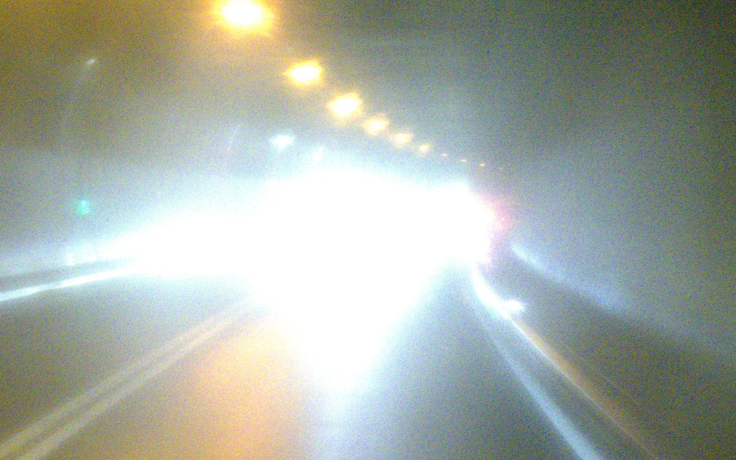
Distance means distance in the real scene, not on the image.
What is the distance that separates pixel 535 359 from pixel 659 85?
3.69m

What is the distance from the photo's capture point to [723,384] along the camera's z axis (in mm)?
11026

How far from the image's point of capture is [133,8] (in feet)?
80.6

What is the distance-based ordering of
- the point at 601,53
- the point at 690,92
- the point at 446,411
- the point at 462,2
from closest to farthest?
1. the point at 446,411
2. the point at 690,92
3. the point at 601,53
4. the point at 462,2

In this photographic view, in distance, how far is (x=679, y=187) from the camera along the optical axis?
1474 centimetres

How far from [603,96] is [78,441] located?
42.0 ft

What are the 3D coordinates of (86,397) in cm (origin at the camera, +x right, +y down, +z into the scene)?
(-221, 131, 1090)

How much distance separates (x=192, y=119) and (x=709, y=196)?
96.8 ft

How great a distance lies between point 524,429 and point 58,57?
19397 millimetres

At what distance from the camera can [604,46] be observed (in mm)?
18883

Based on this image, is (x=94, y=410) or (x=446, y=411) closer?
(x=94, y=410)

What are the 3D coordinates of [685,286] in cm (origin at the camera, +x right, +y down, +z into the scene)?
(325, 58, 1418)

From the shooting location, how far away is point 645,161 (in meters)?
17.0

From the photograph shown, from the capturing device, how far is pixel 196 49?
31266mm

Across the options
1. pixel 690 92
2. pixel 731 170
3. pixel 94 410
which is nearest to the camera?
pixel 94 410

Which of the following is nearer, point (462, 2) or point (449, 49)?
point (462, 2)

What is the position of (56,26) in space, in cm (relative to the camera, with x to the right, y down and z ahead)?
(-582, -376, 2589)

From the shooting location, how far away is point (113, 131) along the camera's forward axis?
33578mm

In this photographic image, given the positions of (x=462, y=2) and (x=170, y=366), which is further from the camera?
(x=462, y=2)

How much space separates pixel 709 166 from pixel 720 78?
107cm

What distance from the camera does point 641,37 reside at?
52.9 ft

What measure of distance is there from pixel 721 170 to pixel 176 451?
634 centimetres

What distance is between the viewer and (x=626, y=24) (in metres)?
16.9
